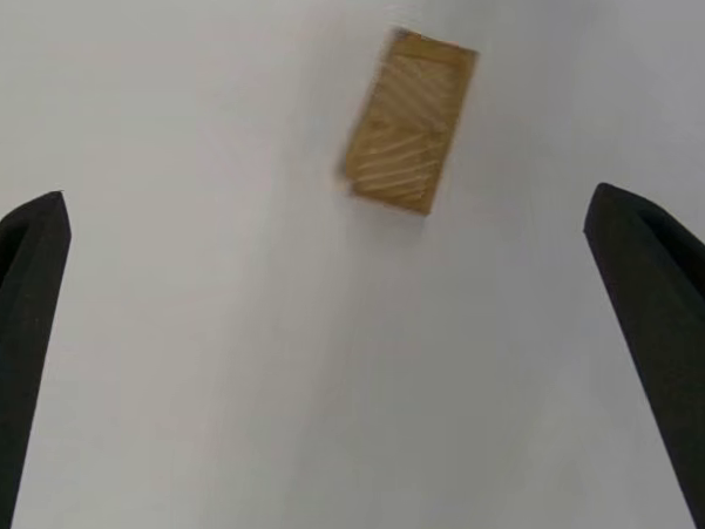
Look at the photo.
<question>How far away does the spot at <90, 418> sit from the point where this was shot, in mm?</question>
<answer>331 mm</answer>
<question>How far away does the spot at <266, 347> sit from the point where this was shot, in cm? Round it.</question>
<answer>33 cm</answer>
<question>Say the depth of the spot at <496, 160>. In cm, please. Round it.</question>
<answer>31 cm</answer>
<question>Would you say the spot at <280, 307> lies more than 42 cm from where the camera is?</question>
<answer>no</answer>
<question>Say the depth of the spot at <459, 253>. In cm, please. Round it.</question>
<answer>32 cm</answer>
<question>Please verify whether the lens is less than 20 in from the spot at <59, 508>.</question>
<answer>yes</answer>
